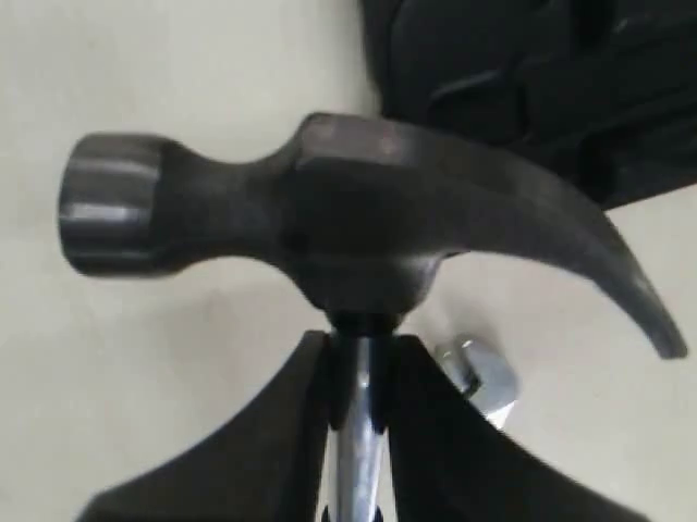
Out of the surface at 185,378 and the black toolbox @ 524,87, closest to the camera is the black toolbox @ 524,87.
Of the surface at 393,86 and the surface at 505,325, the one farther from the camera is the surface at 505,325.
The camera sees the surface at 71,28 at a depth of 6.5 inches.
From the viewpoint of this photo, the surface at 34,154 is 6.9 inches away.
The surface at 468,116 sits 7.1 inches from the camera.
